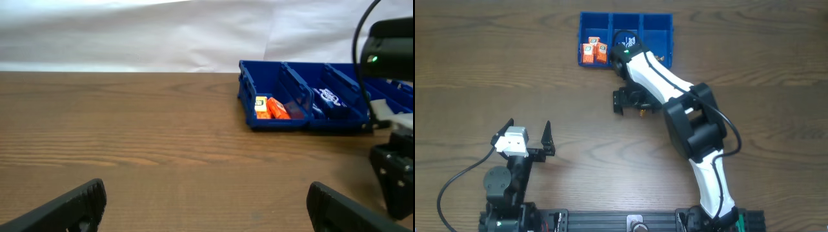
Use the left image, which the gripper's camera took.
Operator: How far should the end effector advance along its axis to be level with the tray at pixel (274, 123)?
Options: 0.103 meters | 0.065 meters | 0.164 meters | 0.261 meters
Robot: 0.261 meters
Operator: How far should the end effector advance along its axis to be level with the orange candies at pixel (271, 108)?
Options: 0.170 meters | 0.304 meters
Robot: 0.304 meters
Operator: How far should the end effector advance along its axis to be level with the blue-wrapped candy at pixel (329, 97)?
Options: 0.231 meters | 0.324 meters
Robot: 0.324 meters
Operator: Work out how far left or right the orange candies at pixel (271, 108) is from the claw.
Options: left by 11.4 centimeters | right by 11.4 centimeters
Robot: right by 11.4 centimeters
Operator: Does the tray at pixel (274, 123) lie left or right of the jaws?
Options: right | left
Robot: right
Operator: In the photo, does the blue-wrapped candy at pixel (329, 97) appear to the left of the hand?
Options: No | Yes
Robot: No
